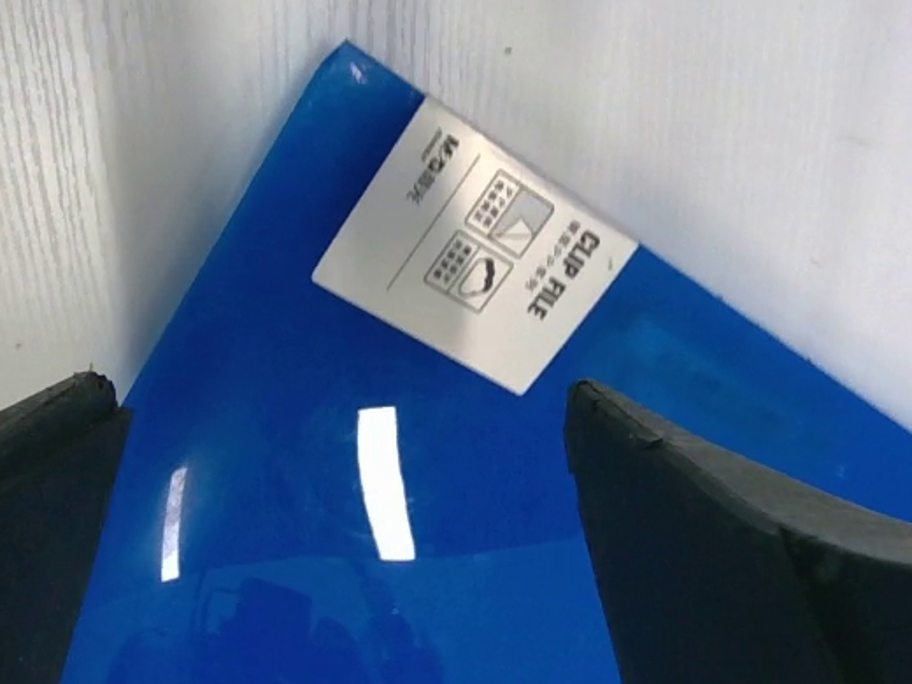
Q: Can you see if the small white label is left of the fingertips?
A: no
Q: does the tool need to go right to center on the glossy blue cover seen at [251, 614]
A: no
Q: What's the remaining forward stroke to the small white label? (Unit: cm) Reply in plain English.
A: 5.2 cm along the approach axis.
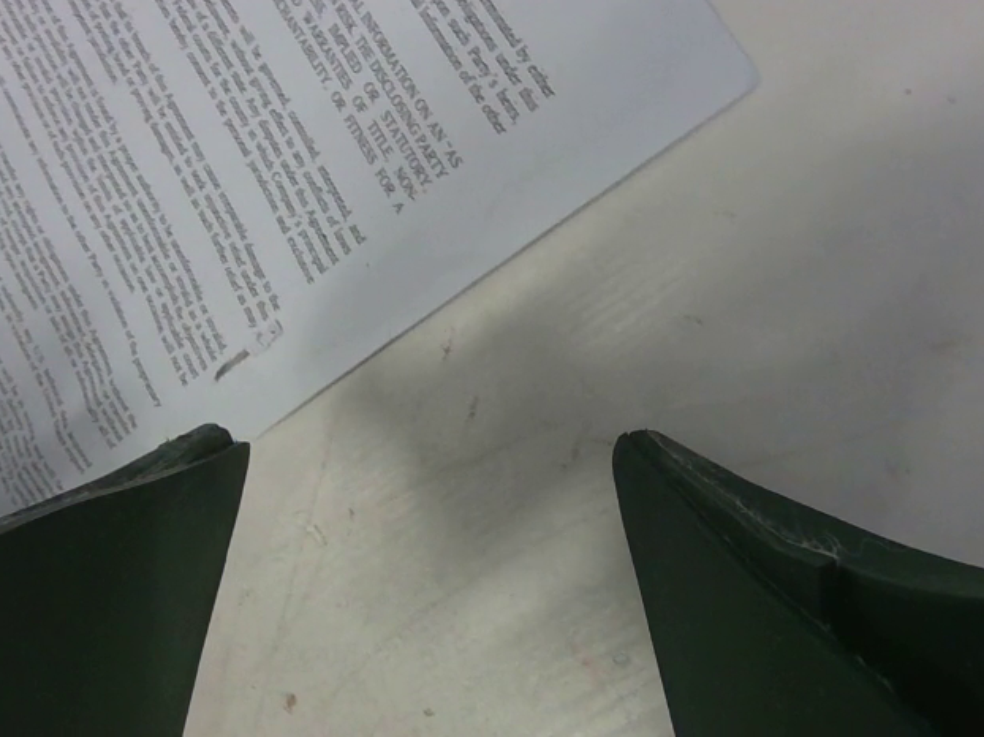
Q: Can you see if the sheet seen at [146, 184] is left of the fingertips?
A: yes
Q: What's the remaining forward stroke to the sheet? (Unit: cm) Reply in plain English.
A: 8.6 cm along the approach axis.
